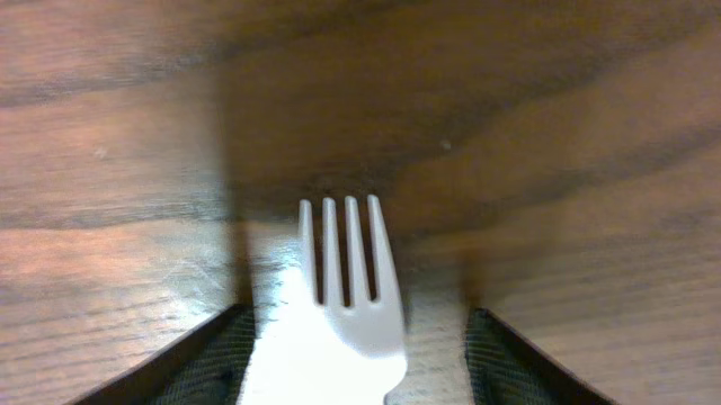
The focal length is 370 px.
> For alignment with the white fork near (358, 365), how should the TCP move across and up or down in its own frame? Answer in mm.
1 millimetre right; 5 millimetres down
